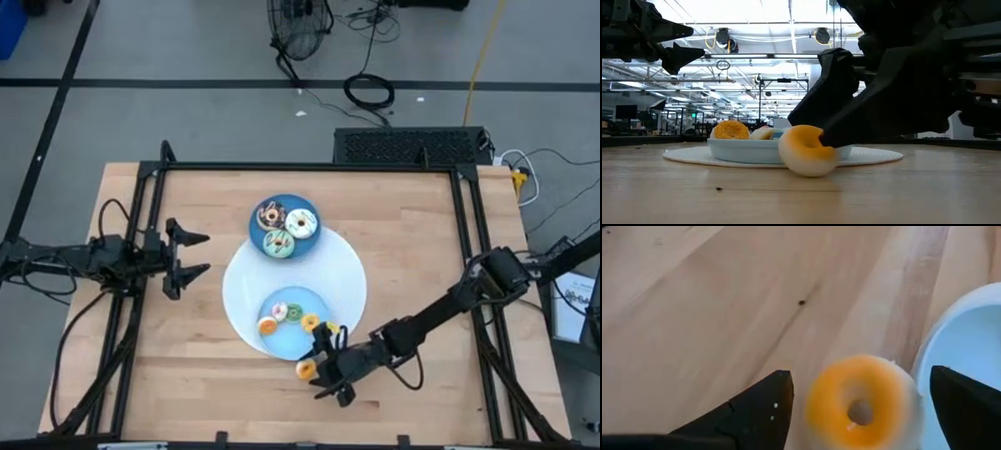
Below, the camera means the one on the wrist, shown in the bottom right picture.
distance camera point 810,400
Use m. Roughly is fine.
0.11 metres
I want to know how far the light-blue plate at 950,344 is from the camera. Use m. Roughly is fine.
0.14 metres
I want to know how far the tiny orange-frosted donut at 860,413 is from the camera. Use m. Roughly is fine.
0.11 metres
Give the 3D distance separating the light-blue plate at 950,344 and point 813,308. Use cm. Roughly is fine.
8 centimetres
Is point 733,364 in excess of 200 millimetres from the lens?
no
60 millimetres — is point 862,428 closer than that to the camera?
no
